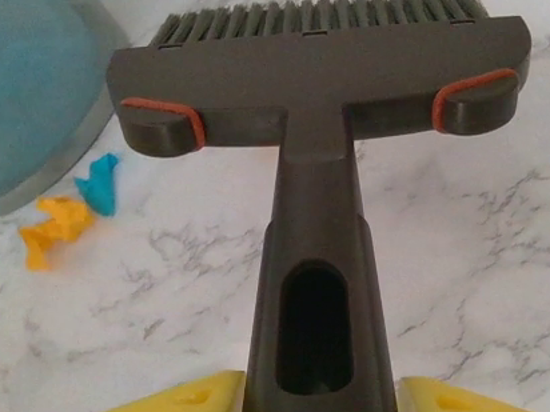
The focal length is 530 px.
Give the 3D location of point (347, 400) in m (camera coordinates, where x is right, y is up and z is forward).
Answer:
(0.011, -0.028, 0.076)

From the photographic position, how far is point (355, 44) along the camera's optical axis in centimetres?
16.9

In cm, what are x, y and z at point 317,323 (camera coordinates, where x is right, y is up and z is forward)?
(0.7, -2.0, 9.1)

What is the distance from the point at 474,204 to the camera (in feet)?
0.794

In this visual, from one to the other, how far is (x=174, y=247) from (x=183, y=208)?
26 millimetres

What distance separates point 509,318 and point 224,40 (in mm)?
158

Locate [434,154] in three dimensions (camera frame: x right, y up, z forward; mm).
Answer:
(82, 27, 265)

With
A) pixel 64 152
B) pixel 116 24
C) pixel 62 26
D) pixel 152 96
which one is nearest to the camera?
pixel 152 96

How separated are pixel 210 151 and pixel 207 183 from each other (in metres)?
0.025

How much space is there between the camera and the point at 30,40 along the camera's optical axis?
357mm

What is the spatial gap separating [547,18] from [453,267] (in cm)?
14.9

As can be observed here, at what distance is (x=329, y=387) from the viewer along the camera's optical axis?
0.273 ft

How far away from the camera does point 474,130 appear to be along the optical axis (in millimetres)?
147

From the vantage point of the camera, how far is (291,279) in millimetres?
95

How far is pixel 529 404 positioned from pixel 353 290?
0.482 feet

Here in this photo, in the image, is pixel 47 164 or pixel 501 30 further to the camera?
pixel 47 164

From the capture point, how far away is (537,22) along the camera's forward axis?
27.0 cm

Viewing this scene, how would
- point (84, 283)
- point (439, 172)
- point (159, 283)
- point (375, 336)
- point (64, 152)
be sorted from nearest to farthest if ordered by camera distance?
point (375, 336) < point (439, 172) < point (159, 283) < point (84, 283) < point (64, 152)

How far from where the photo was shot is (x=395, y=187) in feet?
0.876

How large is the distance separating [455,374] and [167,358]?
0.153m

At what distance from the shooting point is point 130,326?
0.311m

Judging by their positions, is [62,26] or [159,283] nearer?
[159,283]
